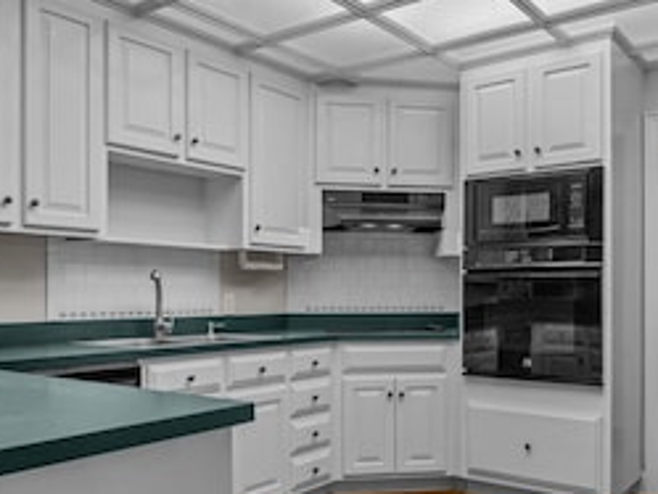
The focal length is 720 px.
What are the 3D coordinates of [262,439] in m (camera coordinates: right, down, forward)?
(-0.32, 0.95, 3.51)

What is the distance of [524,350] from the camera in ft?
12.2

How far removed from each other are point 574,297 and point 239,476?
186 cm

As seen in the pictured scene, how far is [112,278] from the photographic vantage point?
359cm

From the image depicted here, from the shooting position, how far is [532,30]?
139 inches

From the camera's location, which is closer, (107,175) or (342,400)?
(107,175)

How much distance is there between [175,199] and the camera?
3.94m

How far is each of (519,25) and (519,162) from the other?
71 centimetres

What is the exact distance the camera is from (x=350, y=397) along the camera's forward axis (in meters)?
3.96

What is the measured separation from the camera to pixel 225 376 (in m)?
3.36

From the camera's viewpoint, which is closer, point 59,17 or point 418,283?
point 59,17

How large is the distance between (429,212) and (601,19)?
147cm

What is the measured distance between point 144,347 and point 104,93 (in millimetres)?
1115

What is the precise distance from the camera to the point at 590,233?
352cm

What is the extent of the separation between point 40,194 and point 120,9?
956mm

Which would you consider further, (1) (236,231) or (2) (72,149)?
(1) (236,231)

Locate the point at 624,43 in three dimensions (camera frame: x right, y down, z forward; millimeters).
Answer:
(1538, -1045, 3712)

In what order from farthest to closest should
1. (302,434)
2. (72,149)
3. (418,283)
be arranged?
(418,283)
(302,434)
(72,149)

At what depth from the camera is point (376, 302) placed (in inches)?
180

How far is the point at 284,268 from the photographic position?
447cm

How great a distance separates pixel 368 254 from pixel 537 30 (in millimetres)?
1709

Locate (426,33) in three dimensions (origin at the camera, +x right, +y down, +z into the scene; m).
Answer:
(0.49, -1.05, 3.60)

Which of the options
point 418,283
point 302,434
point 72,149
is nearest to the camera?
point 72,149
